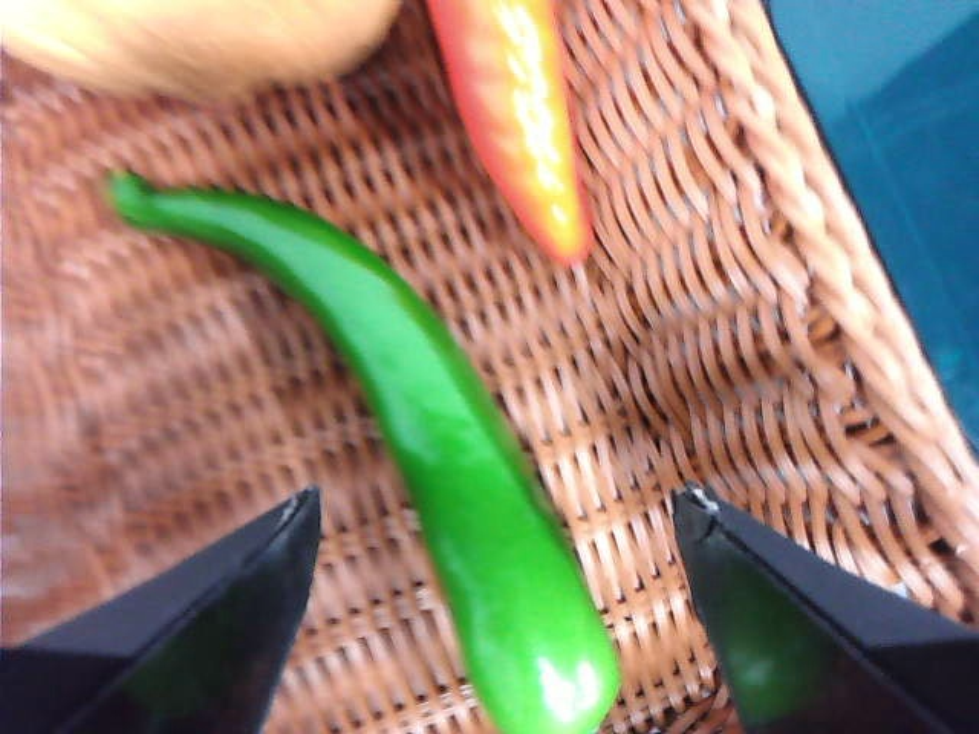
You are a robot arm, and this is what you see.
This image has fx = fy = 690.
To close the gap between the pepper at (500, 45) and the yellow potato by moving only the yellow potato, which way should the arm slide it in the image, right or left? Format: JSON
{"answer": "right"}
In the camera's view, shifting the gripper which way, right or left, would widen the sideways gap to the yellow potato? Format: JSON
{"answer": "right"}
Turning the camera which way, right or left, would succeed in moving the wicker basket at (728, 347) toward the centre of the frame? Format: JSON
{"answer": "right"}
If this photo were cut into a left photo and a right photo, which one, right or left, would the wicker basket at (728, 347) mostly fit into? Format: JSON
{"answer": "right"}
